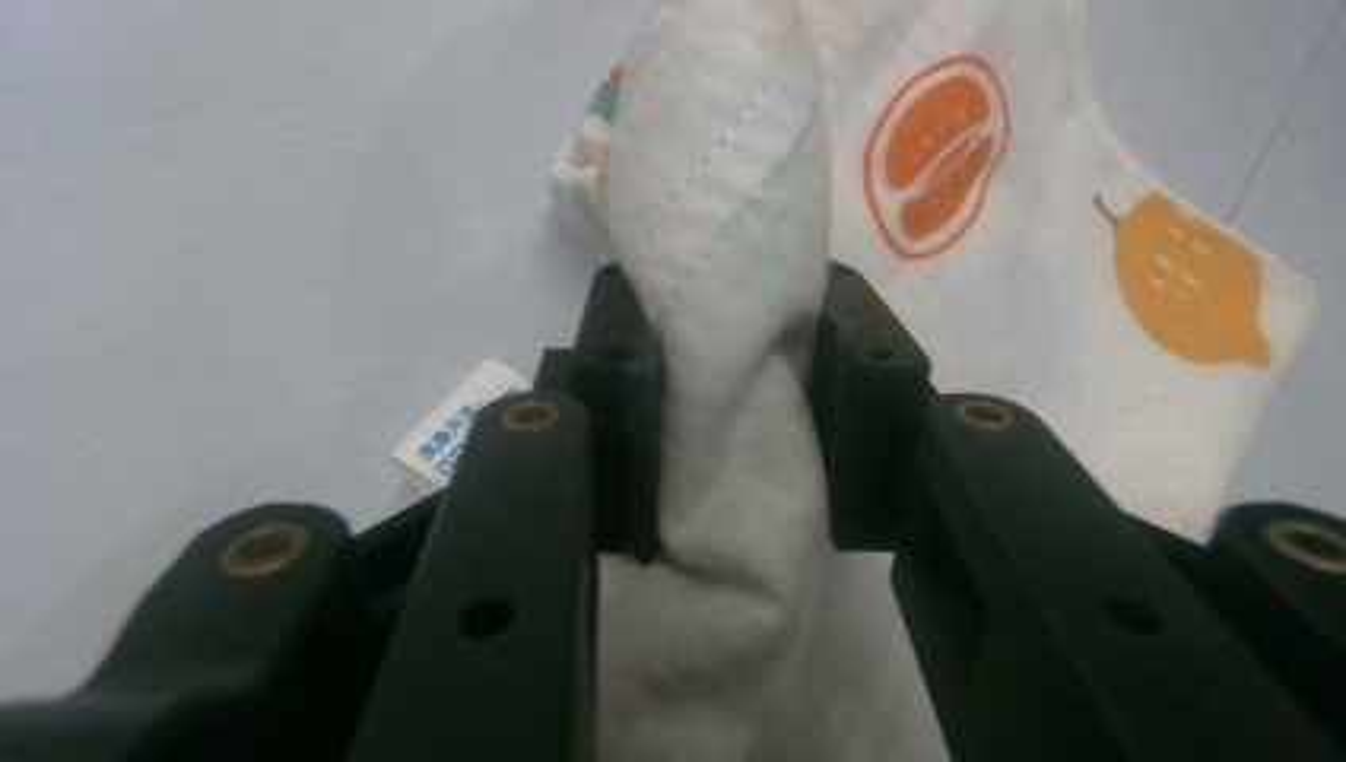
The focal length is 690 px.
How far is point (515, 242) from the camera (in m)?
0.107
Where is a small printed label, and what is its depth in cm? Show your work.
Location: (426, 452)
Edge pixels: (410, 476), (514, 373)
Size in pixels = sqrt((514 - 410)^2 + (476 - 373)^2) = 146 px
Physical size: about 2.0 cm
Distance from the camera = focal length * physical size / size in pixels = 690 * 2.0 / 146 = 9.5 cm
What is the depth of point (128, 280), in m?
0.095
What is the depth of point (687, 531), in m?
0.085
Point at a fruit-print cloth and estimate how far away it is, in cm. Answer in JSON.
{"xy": [871, 134], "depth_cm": 9.9}
